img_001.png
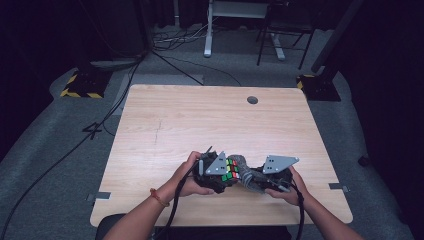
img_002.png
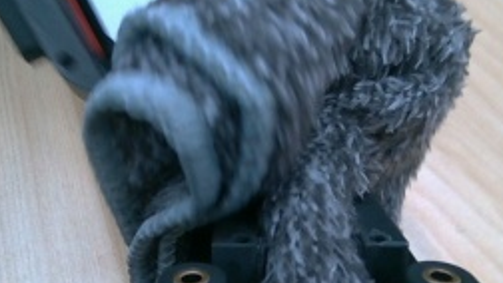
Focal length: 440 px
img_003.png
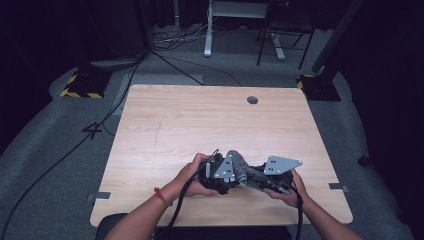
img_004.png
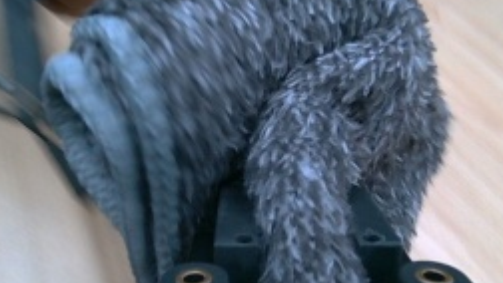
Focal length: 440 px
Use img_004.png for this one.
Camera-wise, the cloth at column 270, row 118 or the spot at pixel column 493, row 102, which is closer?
the cloth at column 270, row 118
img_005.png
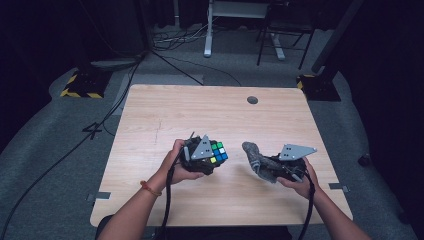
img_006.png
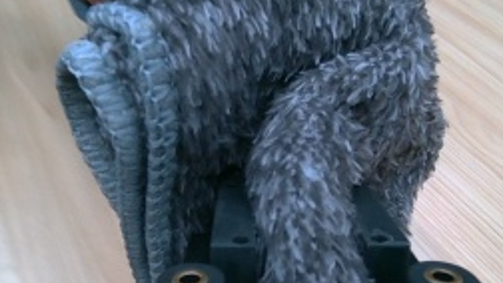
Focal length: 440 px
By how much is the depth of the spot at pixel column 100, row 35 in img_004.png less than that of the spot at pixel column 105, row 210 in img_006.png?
0.130m
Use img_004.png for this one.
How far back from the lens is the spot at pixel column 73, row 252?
around 0.197m
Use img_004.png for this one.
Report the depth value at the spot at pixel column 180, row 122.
around 0.086m
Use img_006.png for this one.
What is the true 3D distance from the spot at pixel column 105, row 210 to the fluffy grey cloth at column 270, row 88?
around 0.150m
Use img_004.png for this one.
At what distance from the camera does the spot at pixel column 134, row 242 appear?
around 0.094m
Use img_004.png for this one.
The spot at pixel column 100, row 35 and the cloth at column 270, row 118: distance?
around 0.037m
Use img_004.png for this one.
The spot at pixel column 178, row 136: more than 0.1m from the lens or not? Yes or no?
no
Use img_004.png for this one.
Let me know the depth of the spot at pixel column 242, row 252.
around 0.075m
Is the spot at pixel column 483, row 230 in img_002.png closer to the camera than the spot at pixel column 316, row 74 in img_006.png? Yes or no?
no
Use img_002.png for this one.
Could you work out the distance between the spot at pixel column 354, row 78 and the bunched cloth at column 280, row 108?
around 0.025m
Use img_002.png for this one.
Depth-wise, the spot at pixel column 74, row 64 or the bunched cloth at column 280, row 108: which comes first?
the bunched cloth at column 280, row 108
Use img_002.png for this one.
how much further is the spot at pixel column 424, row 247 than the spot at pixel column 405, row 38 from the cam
around 0.101m
